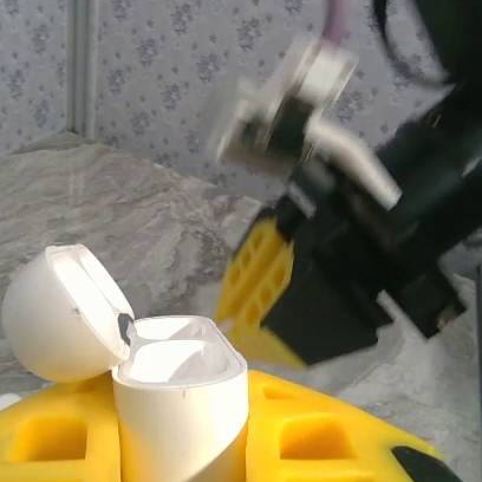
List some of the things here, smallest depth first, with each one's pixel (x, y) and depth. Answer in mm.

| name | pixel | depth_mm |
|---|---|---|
| white plastic object | [65, 319] | 64 |
| white plastic object | [349, 151] | 180 |

